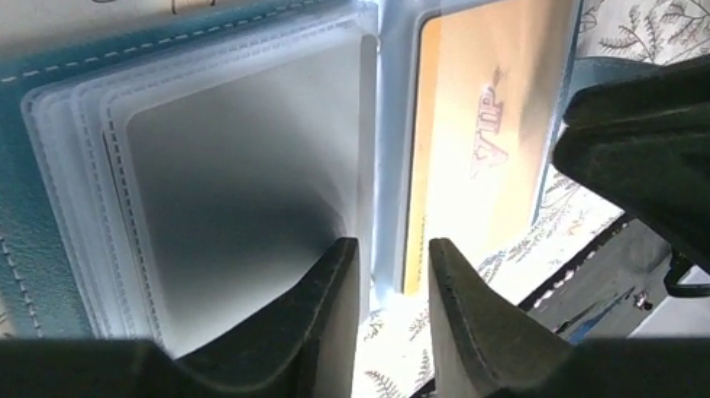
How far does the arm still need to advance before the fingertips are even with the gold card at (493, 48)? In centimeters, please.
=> around 4.1 centimeters
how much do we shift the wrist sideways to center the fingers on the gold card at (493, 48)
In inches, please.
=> right: 1.0 inches
